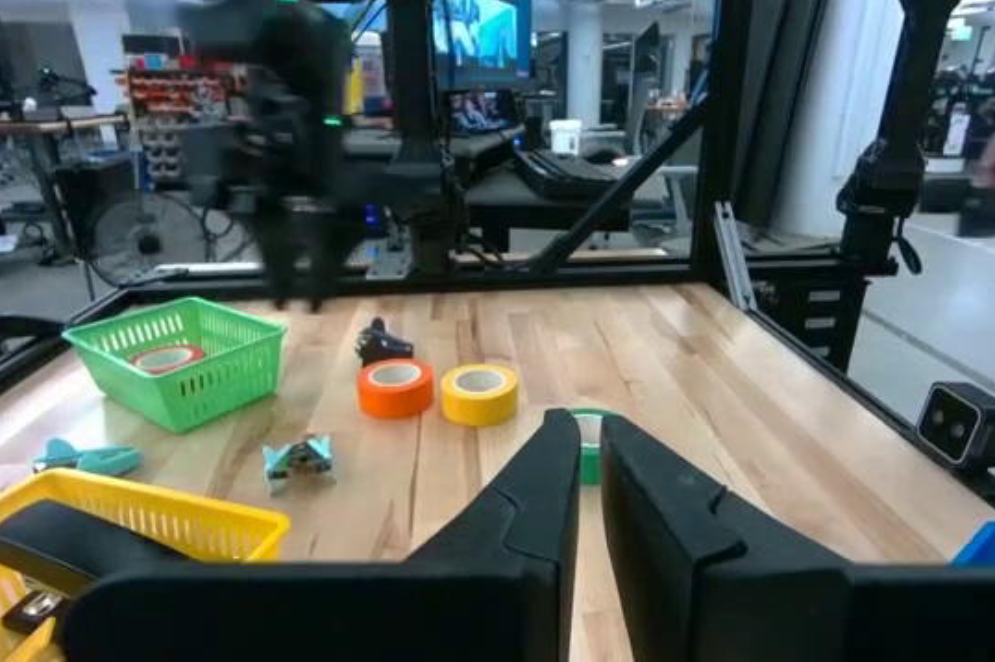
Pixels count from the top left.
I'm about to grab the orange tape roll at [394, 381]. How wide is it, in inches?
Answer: Something like 2.3 in.
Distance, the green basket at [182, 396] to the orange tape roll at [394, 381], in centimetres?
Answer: My estimate is 15.7 cm.
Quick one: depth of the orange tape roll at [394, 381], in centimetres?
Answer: About 50.2 cm from the camera.
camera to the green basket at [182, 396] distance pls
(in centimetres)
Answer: 44.1 cm, roughly.
